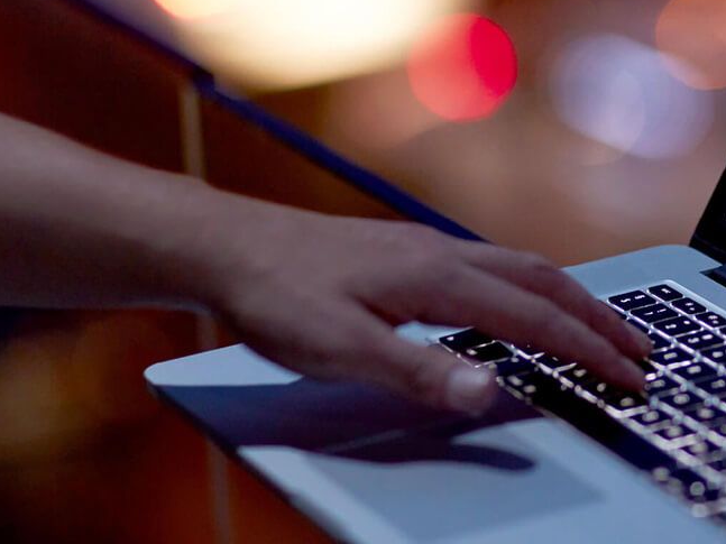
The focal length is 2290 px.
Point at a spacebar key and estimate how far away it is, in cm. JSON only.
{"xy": [605, 431], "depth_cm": 93.5}
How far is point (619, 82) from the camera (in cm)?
140.3
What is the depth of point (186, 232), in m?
0.951
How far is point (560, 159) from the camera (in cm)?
131.6
